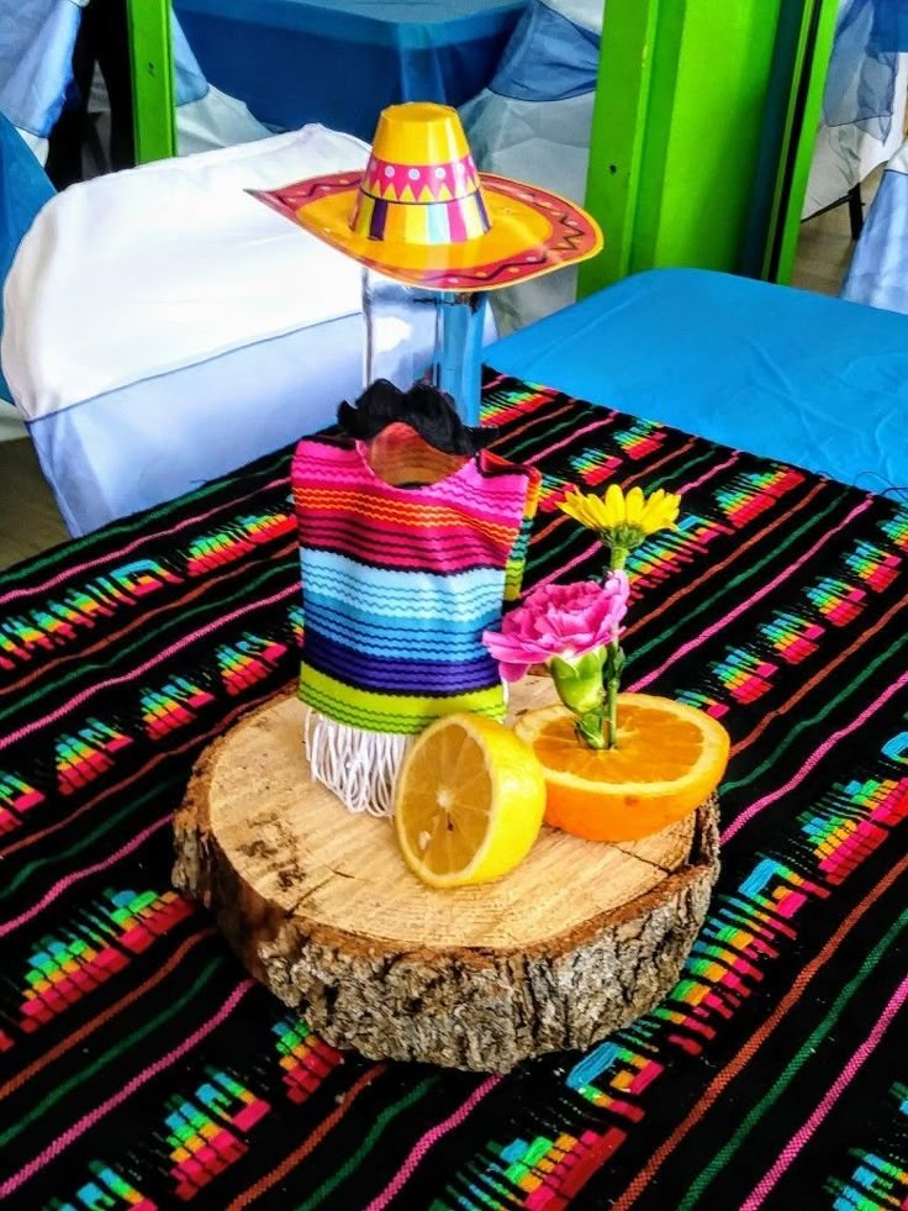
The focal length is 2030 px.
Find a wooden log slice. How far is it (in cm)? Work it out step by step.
Position in the image: (418, 933)
Edge pixels: (178, 852), (677, 974)
Size in pixels = √((677 - 178)² + (974 - 852)²) = 514 px
True size ≈ 18.8 cm
Depth = focal length · true size / size in pixels = 2030 · 18.8 / 514 = 74.2 cm
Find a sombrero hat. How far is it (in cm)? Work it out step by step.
Position in the image: (437, 210)
Edge pixels: (252, 190), (600, 245)
Size in pixels = √((600 - 252)² + (245 - 190)²) = 352 px
True size ≈ 15.3 cm
Depth = focal length · true size / size in pixels = 2030 · 15.3 / 352 = 88.2 cm
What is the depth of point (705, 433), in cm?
117.9
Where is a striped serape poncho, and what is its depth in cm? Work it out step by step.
Position in the image: (400, 596)
Edge pixels: (359, 807), (426, 441)
Size in pixels = √((426 - 359)² + (807 - 441)²) = 372 px
True size ≈ 13.9 cm
Depth = focal length · true size / size in pixels = 2030 · 13.9 / 372 = 75.9 cm
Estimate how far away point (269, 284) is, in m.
1.281
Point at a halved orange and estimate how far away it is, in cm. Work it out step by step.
Position in the image: (628, 770)
Edge pixels: (547, 775), (727, 756)
Size in pixels = √((727 - 547)² + (775 - 756)²) = 181 px
True size ≈ 6.8 cm
Depth = focal length · true size / size in pixels = 2030 · 6.8 / 181 = 76.3 cm
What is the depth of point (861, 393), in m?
1.212
